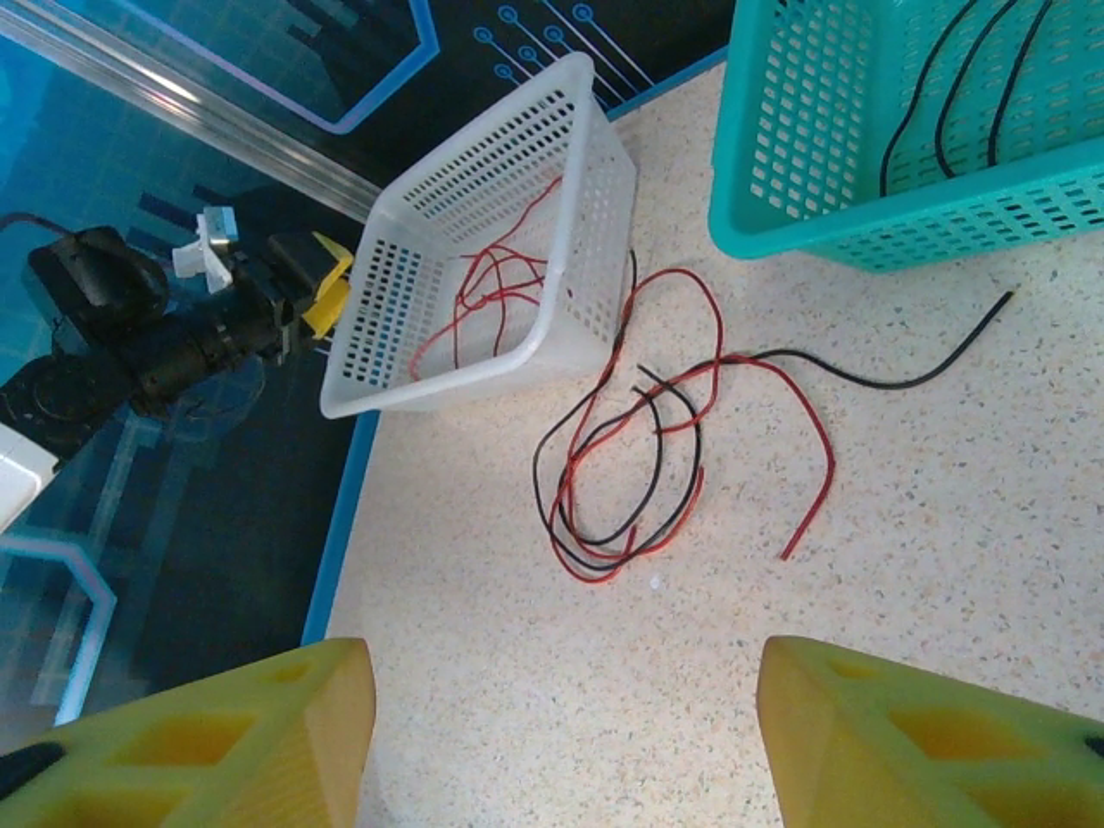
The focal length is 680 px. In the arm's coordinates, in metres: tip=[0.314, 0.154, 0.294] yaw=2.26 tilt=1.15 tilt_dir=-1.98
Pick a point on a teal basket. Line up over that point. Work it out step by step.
Teal basket: at (821, 73)
Spot straight below the gripper: (1076, 741)
Gap right in the image ~ -0.002 m
Gap up in the image ~ 0.358 m
Image right, in the arm's axes = (cos(yaw), sin(yaw)) = (cos(2.26), sin(2.26)) = (-0.636, 0.772)
Image up, in the arm's axes = (-sin(yaw), cos(yaw)) = (-0.772, -0.636)
Move = gap right * image right + gap up * image up = -0.002 * (-0.636, 0.772) + 0.358 * (-0.772, -0.636) = (-0.275, -0.229) m
Target = tip + move = (0.314, 0.154) + (-0.275, -0.229) = (0.039, -0.075) m
Distance to move = sqrt((-0.275)**2 + (-0.229)**2) = 0.358 m
Lined up before moving (within 0.02 m)? 0.358 >= 0.02, so no
